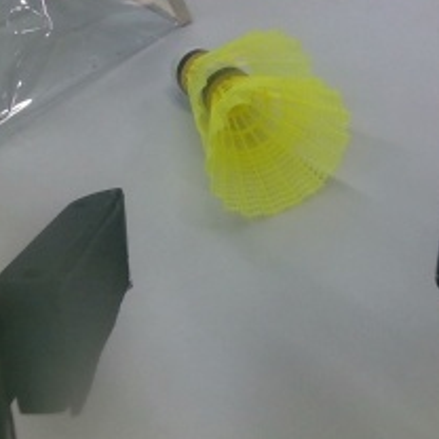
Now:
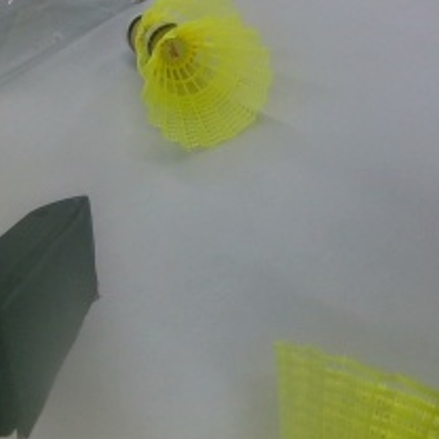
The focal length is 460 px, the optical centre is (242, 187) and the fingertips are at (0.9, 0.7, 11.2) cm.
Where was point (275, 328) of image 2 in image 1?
out of view
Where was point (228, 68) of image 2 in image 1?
[296, 122]
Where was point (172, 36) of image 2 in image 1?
[242, 89]
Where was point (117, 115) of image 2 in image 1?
[164, 164]
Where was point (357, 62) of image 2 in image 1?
[434, 117]
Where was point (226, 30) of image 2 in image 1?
[301, 86]
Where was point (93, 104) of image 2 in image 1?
[138, 149]
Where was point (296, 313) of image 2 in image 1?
out of view
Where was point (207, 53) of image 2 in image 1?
[271, 104]
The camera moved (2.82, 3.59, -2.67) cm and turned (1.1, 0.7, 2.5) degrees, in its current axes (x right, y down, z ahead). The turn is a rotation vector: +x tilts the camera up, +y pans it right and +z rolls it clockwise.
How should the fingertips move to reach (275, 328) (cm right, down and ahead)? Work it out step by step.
Match in image 1: out of view, so can't triangulate
Depth by eye ≈ 17.0 cm
Right of the camera = (x − centre x) × depth / focal length = (275 − 242) × 17.0 / 460 = 1.2 cm
Down from the camera = (y − centre y) × depth / focal length = (328 − 187) × 17.0 / 460 = 5.2 cm
From the fingertips = (right, down, depth) − fingertips = (1.2, 5.2, 17.0) − (0.9, 0.7, 11.2) = (0.3, 4.5, 5.8) cm
Between the fingers? no
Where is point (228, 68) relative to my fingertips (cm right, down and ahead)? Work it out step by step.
Match in image 1: (296, 122)
Lens distortion: small
With the camera's turn undone = (296, 122) rotated by (-1.1, -0.7, -2.5) degrees = (287, 129)
Parallax in y = 129 − 68 = 61 px
Pixels from centre = 129 − 187 = -58 px
Depth = (focal length × move down − pixels from centre × move ahead) / parallax = (460 × 3.59 − (-58) × (-2.67)) / 61 = (1651.4 − 154.86) / 61 = 1496.54 / 61 = 24.5 cm
Right of the camera = (x − centre x) × depth / focal length = (228 − 242) × 24.5 / 460 = -0.7 cm
Down from the camera = (y − centre y) × depth / focal length = (68 − 187) × 24.5 / 460 = -6.3 cm
From the fingertips = (right, down, depth) − fingertips = (-0.7, -6.3, 24.5) − (0.9, 0.7, 11.2) = (-1.6, -7.0, 13.3) cm
Between the fingers? no
